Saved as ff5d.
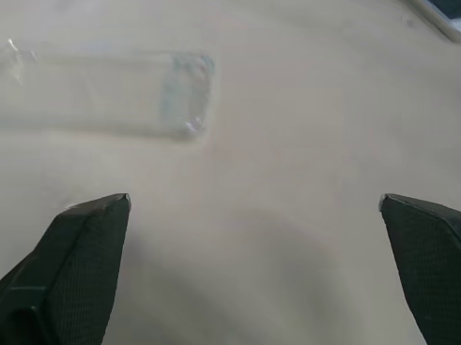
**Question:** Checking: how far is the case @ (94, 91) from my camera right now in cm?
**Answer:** 18.8 cm

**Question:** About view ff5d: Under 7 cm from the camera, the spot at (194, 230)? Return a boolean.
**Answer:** false

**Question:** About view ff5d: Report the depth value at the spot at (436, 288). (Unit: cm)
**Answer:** 7.4 cm

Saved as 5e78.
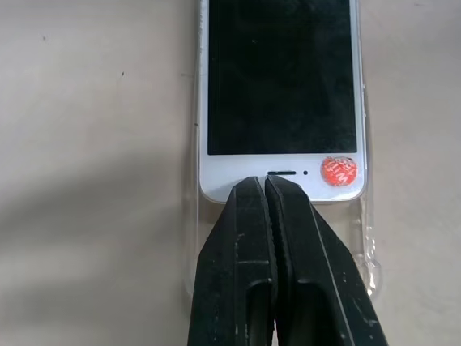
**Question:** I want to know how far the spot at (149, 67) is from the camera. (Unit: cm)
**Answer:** 11.2 cm

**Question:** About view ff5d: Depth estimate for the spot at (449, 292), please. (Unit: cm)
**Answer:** 7.0 cm

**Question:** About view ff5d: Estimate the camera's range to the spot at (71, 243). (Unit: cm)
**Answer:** 6.7 cm

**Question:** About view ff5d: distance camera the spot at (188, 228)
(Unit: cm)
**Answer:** 14.0 cm

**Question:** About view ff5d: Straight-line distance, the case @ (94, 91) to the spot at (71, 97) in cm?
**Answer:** 1.1 cm

